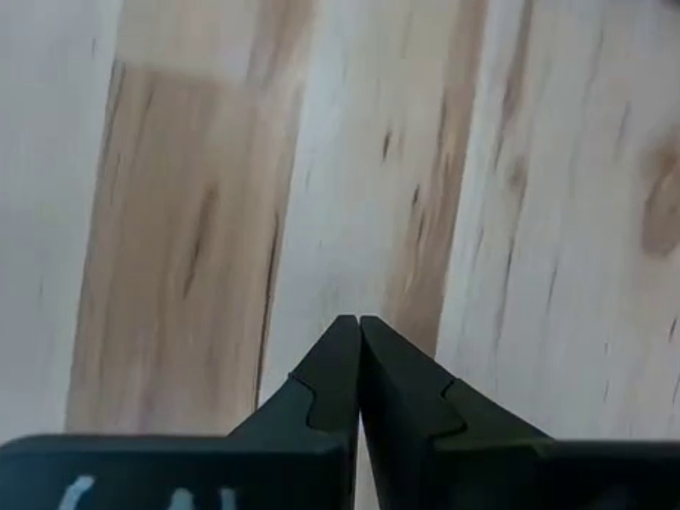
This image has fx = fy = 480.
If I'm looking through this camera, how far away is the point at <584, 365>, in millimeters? Around 136 millimeters.
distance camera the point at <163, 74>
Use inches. 4.2 inches or so.
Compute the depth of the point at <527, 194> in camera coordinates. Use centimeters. Roughly 12.9 centimeters.
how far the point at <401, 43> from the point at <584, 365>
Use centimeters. 10.1 centimeters or so.
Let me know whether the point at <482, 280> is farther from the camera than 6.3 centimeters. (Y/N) Y.
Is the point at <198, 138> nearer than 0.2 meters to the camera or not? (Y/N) Y.
